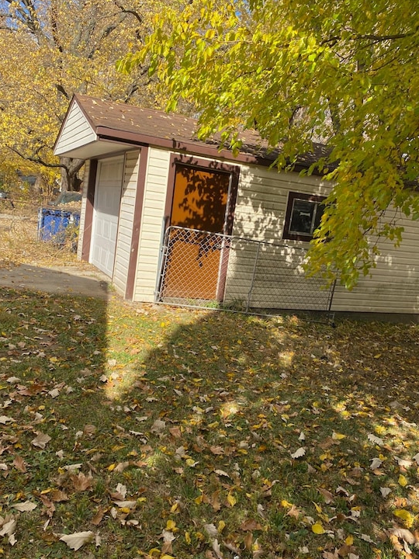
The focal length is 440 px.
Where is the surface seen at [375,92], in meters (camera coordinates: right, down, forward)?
(1.98, -2.22, 5.31)

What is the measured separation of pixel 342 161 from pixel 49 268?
8081 millimetres

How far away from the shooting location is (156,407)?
180 inches

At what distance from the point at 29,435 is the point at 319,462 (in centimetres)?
258

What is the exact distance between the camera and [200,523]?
304cm

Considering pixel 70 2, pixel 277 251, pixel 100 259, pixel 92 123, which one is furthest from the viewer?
pixel 70 2

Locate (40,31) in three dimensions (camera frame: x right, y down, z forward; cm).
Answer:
(-760, -1115, 2000)

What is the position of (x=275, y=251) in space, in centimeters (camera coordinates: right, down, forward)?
(145, -62, 969)

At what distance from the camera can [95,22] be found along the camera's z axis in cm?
2008

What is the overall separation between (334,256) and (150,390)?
8.75 ft

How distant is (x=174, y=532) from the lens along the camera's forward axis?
2.92 meters

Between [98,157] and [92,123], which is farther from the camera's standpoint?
[98,157]

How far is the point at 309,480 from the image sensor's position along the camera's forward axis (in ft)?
12.2

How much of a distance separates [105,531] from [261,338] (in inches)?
205

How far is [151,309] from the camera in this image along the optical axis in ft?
27.2

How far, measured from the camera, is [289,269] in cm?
987

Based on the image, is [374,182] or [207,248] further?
[207,248]

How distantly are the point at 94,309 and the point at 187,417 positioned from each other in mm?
3775

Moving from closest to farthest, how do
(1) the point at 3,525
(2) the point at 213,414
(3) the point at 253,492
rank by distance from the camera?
(1) the point at 3,525
(3) the point at 253,492
(2) the point at 213,414

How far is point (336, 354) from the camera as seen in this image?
761 centimetres

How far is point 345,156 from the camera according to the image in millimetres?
5458

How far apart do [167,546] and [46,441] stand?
1428 mm

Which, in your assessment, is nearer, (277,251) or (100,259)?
(277,251)
